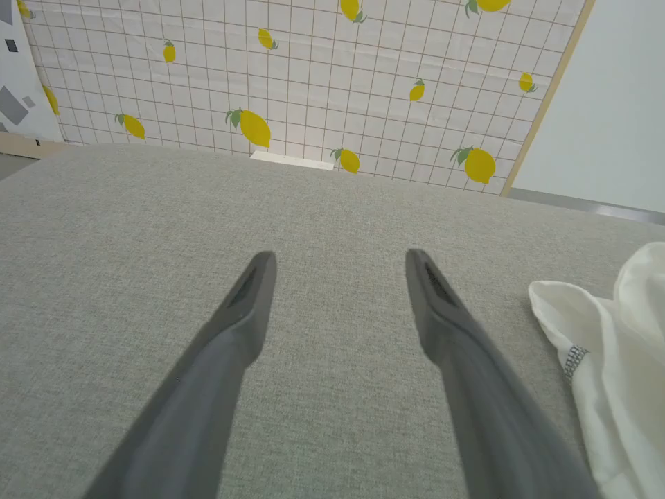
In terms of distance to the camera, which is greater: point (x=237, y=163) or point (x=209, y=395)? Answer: point (x=237, y=163)
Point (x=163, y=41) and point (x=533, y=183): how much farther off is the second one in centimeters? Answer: 32
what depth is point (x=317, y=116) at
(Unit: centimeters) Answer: 85
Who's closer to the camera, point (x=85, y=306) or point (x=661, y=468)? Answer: point (x=661, y=468)
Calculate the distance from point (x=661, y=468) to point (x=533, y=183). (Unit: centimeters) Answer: 109
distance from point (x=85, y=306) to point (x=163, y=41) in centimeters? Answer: 81
